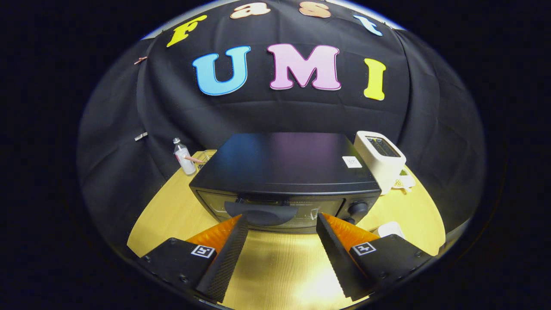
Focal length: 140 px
* **measured depth of the square black-and-white marker near <202, 251>:** 6.3 centimeters
* **the point at <314, 193> depth value:** 18.0 centimeters
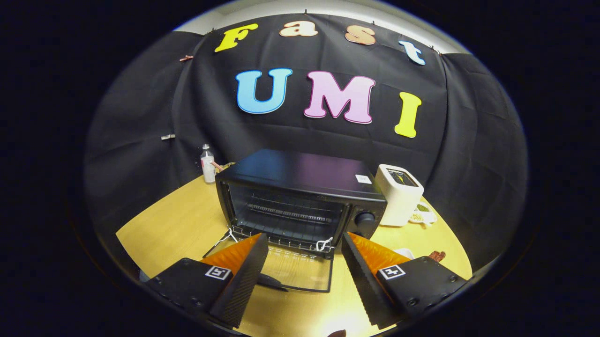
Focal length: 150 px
* **measured depth of the small plate near <424, 215>:** 41.5 centimeters
* **the black toaster oven near <300, 187> depth value:** 25.6 centimeters
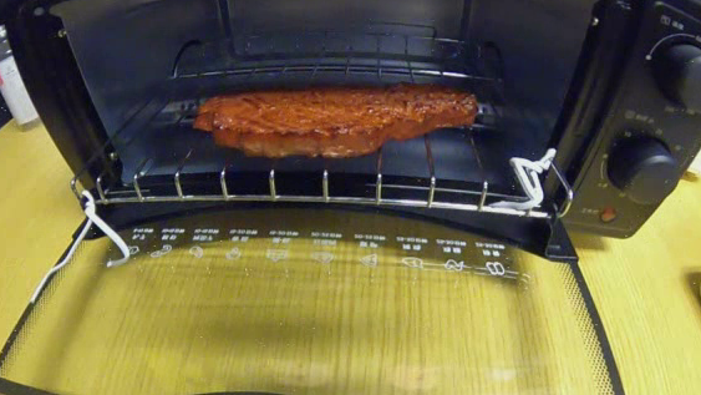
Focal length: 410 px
* **measured depth of the point at <503, 324>:** 19.1 centimeters
* **the point at <479, 315> depth value:** 19.6 centimeters
